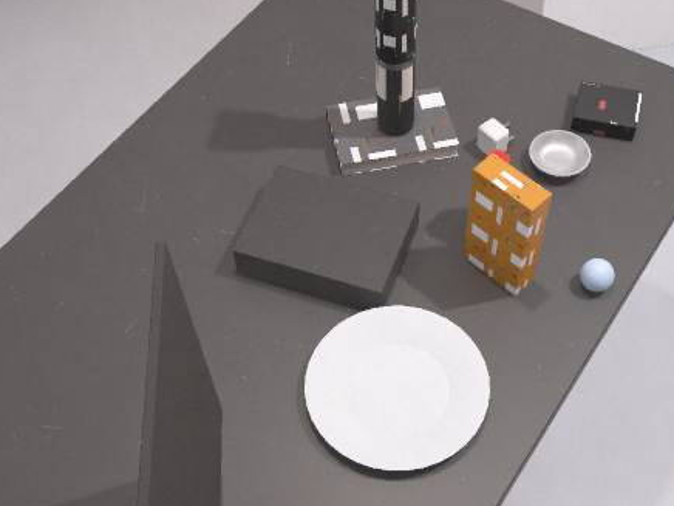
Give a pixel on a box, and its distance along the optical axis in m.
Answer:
[506,223], 1.132 m

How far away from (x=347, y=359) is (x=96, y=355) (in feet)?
1.053

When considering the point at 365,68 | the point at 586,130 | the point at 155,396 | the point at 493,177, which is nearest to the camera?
the point at 155,396

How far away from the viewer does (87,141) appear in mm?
2516

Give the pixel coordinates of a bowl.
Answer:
[560,153]

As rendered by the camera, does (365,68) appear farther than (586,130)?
Yes

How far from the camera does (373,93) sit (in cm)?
144.6

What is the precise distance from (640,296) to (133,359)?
4.449 ft

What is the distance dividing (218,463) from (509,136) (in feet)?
2.180

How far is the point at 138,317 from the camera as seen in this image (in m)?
1.228

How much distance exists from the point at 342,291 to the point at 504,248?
0.213m

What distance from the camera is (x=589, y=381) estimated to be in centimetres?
203.0

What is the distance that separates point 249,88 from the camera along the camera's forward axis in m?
1.464

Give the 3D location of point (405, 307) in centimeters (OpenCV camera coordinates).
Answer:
(8.8, 6.9, 119.6)

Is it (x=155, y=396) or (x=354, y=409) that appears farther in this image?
(x=354, y=409)

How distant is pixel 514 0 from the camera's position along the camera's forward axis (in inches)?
108.74

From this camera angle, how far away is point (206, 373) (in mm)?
930

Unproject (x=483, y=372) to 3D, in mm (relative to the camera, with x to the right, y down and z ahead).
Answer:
(178, 145, 1137)

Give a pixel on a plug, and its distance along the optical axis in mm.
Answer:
(493, 136), 1323 mm

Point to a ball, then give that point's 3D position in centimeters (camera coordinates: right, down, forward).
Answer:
(597, 274), at (33.0, 2.7, 118.6)

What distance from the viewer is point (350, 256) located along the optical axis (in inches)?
47.68
